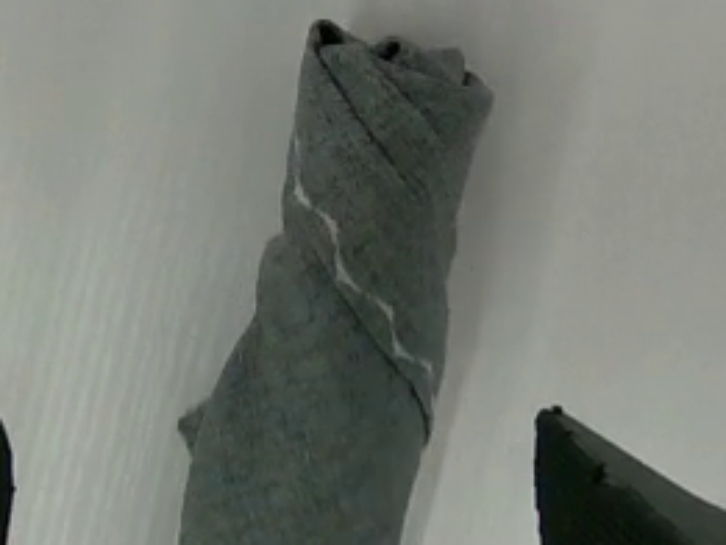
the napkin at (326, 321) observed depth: 24.7 centimetres.
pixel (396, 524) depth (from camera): 26.9 centimetres.
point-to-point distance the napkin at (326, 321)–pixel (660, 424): 10.8 centimetres.
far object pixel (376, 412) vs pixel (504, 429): Pixel (504, 429).
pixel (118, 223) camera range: 28.1 centimetres.
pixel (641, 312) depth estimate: 29.6 centimetres.
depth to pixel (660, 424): 30.1 centimetres.
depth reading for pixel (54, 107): 27.5 centimetres.
